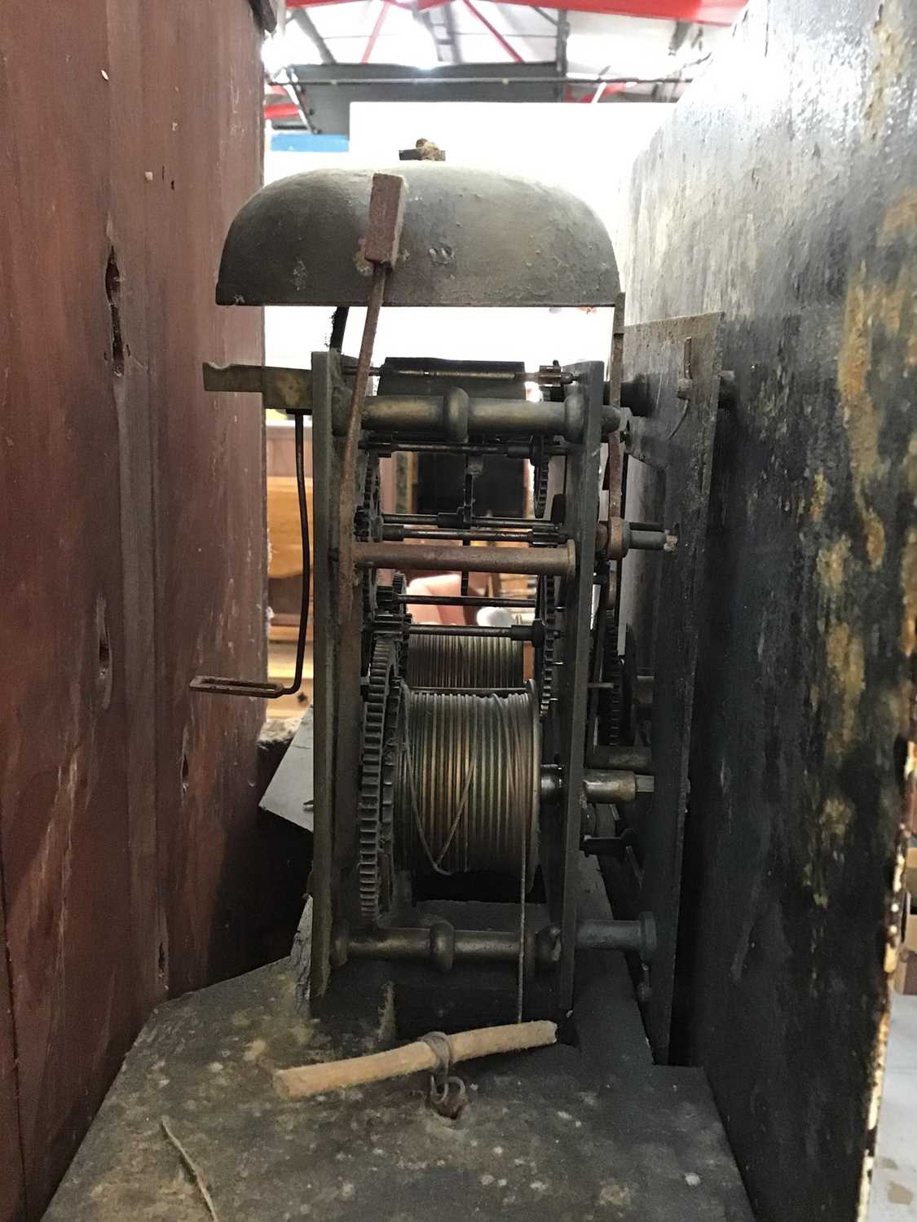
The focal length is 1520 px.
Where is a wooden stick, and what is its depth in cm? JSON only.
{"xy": [411, 1058], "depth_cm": 35.8}
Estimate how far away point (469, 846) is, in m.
0.410
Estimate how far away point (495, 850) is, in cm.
40.9
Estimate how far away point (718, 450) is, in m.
0.400
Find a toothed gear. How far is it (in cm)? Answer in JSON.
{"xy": [376, 770], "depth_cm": 38.5}
